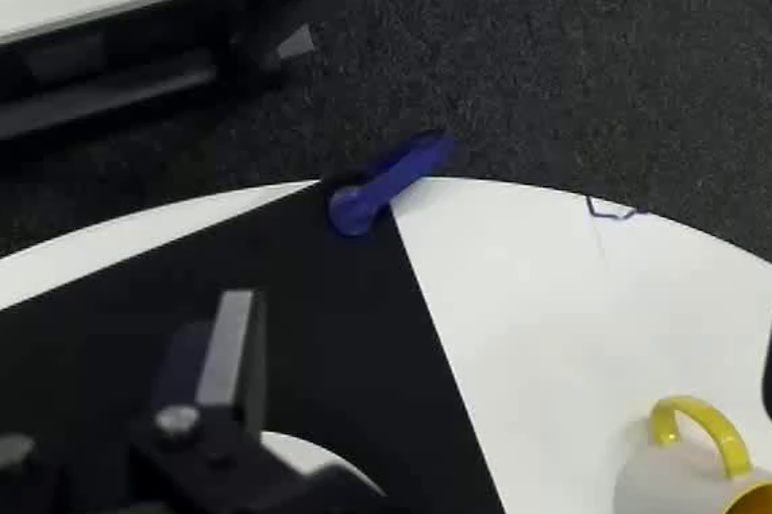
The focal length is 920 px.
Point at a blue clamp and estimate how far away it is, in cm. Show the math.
Pixel: (415, 159)
Edges: (333, 227), (441, 130)
Size in the image = sqrt((441 - 333)**2 + (227 - 130)**2) = 145 px
Real size ~ 8.6 cm
Distance = focal length * real size / size in the image = 920 * 8.6 / 145 = 54.6 cm
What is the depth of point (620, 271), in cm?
58.3
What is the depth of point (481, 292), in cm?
56.2
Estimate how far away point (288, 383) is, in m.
0.536
